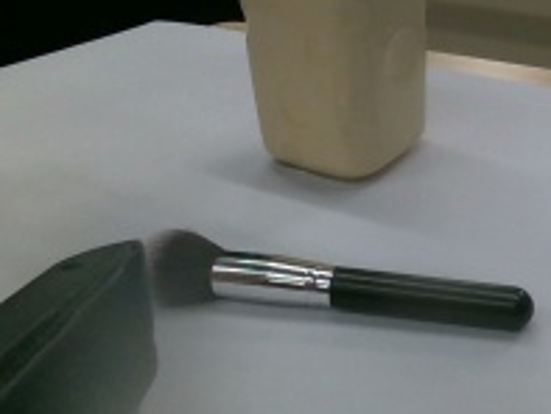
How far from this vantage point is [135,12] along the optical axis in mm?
1046

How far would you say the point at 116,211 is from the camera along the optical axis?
1.163 feet

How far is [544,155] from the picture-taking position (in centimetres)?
34.3

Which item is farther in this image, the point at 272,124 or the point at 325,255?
the point at 272,124

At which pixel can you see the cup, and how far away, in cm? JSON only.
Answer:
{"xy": [339, 60], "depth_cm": 30.5}

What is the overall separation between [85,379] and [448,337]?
18.1 cm

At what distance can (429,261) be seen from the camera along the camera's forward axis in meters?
0.272

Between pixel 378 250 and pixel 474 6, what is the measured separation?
1.436m

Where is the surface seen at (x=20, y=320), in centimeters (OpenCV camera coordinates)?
(-2.7, 1.2, 7.2)

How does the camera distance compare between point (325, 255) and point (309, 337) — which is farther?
point (325, 255)

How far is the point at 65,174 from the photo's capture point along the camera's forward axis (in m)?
0.403

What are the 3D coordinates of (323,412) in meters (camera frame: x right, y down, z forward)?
(0.017, 0.071, 0.209)

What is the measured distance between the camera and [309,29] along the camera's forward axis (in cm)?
30.6

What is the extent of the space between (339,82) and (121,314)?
0.807 feet

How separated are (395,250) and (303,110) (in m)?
0.098

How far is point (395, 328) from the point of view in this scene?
239 millimetres

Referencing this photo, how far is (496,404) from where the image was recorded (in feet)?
0.650

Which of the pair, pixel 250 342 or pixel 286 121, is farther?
pixel 286 121
